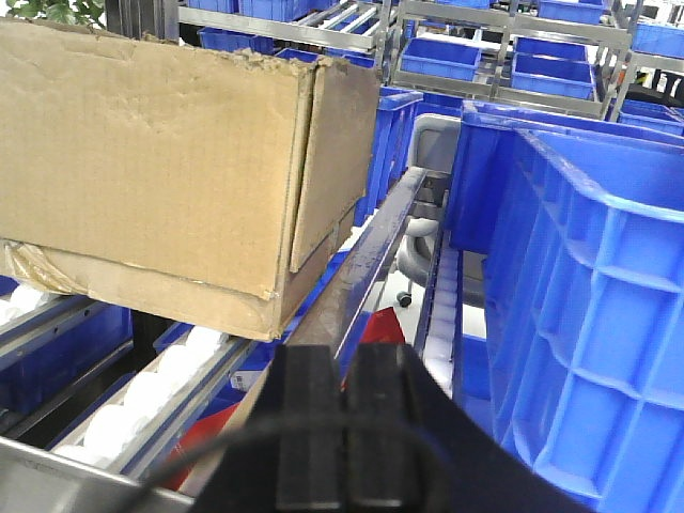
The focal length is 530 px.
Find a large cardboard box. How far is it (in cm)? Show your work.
Position in the image: (184, 182)
Endpoints: (159, 313), (190, 48)
Span in pixels = sqrt((190 - 159)^2 + (313 - 48)^2) = 267 px
True span: about 19.2 cm
Depth = focal length * true span / span in pixels = 530 * 19.2 / 267 = 38.1 cm
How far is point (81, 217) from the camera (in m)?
0.378
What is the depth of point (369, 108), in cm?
55.6
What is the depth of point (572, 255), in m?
0.244
